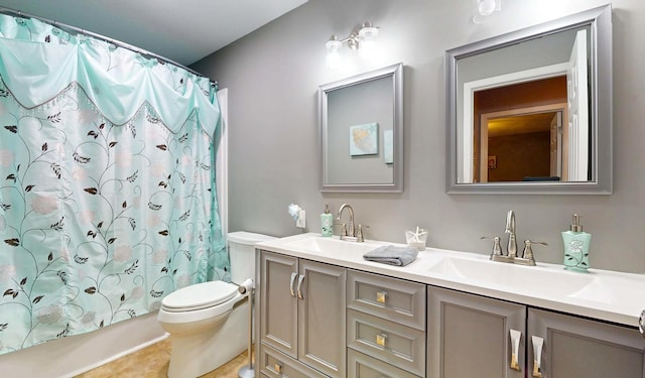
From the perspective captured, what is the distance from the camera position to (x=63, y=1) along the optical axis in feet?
6.17

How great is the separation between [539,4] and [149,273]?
2.78m

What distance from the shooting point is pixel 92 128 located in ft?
5.74

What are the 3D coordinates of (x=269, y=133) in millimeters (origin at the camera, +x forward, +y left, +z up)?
(2156, 425, 445)

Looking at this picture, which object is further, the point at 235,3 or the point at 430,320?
the point at 235,3

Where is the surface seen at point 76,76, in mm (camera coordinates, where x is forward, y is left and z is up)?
(1668, 1529, 701)

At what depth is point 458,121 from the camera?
133 cm

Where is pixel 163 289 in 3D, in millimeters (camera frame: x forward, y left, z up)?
(2098, 1239, -787)

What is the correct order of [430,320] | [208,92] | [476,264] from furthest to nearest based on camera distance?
[208,92]
[476,264]
[430,320]

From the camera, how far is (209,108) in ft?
7.86

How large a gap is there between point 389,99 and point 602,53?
2.81 ft

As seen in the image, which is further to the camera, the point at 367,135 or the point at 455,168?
the point at 367,135

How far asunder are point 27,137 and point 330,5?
77.5 inches

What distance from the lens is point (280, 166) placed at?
6.85ft

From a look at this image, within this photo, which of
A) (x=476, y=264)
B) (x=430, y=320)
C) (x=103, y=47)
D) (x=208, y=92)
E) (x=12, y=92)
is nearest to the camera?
(x=430, y=320)

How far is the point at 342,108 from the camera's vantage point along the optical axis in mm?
1753

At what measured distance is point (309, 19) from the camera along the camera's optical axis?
188cm

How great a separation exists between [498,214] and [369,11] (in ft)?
4.42

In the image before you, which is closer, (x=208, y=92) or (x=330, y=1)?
(x=330, y=1)

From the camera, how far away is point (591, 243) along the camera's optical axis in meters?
1.06

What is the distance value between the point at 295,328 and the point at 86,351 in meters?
1.50

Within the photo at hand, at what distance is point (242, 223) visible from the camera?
238cm

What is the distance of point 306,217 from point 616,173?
1548 mm
